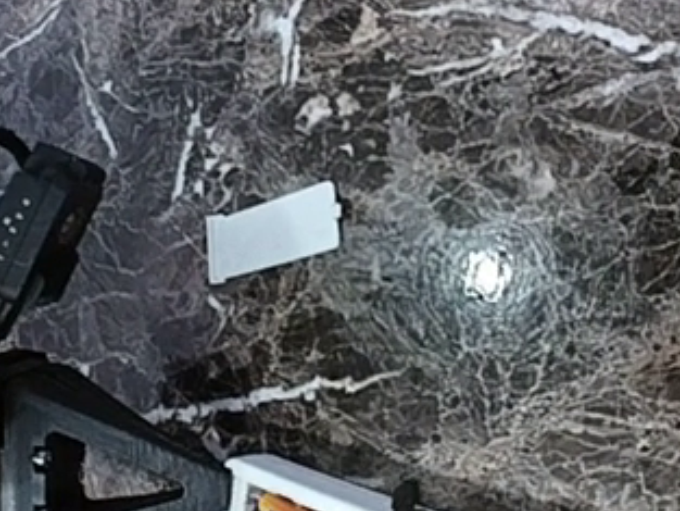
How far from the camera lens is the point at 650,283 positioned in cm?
18.5

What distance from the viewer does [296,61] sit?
0.899 feet

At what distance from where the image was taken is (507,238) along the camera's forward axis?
0.212m

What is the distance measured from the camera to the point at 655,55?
0.189m

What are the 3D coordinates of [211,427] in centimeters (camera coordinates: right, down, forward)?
(-4.9, 6.6, 27.8)

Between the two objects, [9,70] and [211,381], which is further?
[9,70]

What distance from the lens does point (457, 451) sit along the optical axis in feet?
0.703

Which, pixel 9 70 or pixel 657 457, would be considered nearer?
pixel 657 457

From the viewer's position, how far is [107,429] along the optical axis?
0.756 feet

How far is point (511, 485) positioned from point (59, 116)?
30.5cm

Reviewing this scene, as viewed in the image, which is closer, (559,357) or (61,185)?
(559,357)

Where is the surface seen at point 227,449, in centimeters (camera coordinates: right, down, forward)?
(-4.2, 7.3, 27.2)

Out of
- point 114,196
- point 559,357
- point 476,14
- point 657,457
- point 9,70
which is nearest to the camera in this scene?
point 657,457

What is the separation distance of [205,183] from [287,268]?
5.9cm

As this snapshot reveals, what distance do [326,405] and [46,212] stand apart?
0.112m

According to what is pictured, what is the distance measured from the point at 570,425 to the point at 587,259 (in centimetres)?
4.5

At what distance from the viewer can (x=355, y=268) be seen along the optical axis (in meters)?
0.245

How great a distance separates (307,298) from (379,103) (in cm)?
7.1

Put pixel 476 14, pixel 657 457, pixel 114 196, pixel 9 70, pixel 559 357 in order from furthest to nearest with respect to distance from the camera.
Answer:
1. pixel 9 70
2. pixel 114 196
3. pixel 476 14
4. pixel 559 357
5. pixel 657 457

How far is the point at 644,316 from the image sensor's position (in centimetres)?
18.5

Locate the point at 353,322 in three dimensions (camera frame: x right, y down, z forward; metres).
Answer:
(0.004, 0.022, 0.243)

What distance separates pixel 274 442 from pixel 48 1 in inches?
12.30

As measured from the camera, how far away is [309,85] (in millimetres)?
268
